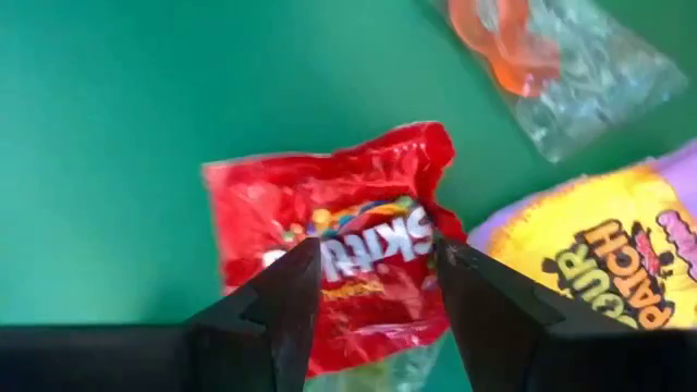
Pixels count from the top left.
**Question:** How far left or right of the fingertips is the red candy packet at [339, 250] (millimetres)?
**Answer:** left: 13

